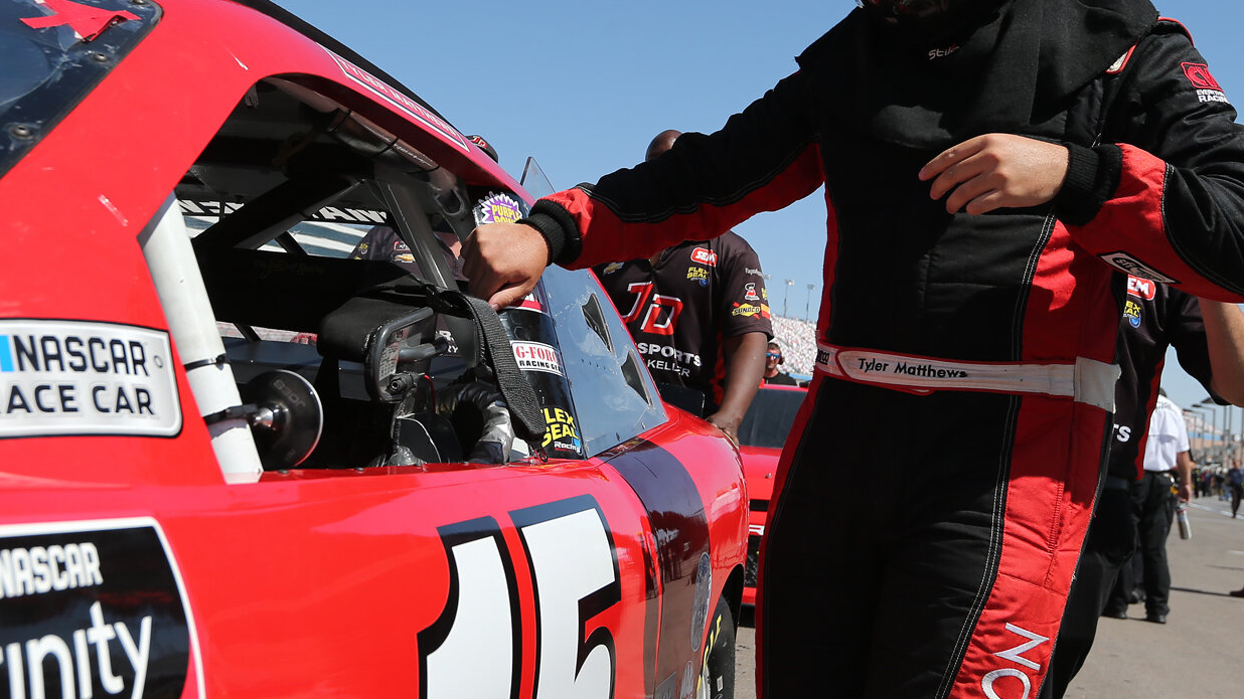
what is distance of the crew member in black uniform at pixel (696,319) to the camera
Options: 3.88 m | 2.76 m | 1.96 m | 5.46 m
3.88 m
